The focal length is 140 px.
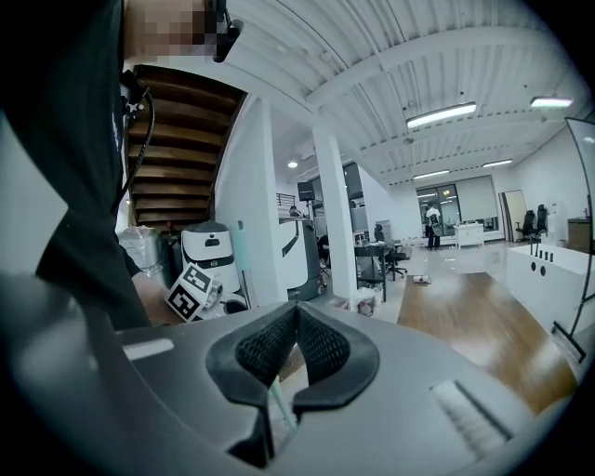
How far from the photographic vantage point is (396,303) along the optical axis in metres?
1.687

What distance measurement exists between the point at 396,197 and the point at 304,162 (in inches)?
197.33

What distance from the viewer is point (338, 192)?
161.4 centimetres

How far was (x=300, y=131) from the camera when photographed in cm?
481.4

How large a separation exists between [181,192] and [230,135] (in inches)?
42.63

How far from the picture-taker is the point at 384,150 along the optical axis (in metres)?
2.501

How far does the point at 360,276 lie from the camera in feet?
7.087

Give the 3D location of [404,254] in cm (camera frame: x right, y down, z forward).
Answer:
(237.4, 50.3, 267.0)

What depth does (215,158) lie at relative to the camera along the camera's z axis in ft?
5.369

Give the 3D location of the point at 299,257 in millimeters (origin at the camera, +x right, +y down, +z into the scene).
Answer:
(18, 309, 1632)

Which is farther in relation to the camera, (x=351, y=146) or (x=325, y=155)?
(x=351, y=146)

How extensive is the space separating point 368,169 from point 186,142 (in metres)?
3.848

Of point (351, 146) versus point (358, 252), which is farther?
point (351, 146)

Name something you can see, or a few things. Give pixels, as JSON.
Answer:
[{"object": "teal handle", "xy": [240, 254]}]

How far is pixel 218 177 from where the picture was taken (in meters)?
2.240

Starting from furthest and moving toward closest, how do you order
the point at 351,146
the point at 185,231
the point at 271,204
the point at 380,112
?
the point at 351,146 → the point at 380,112 → the point at 185,231 → the point at 271,204

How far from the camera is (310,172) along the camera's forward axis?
7539mm

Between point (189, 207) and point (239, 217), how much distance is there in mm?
1136
